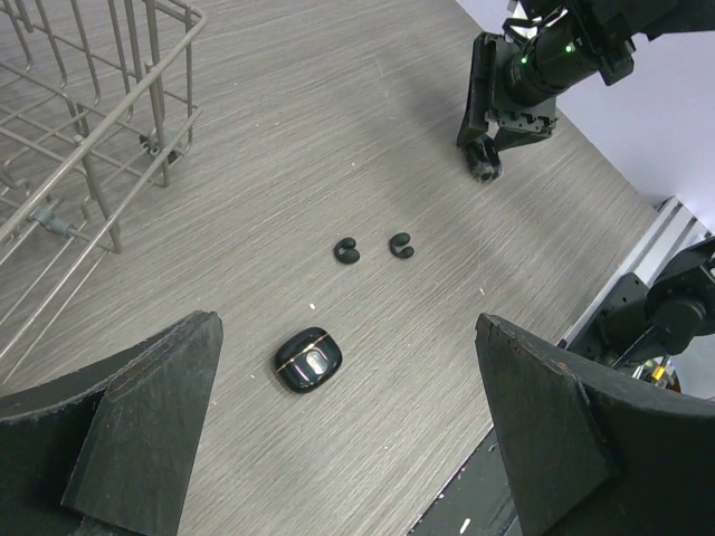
> How far forward until the jaws are level with the black rounded-square box at x=307, y=360?
8.5 cm.
> Before grasping the black rounded-square box at x=307, y=360, does the gripper need to go left? Answer yes or no.
Yes.
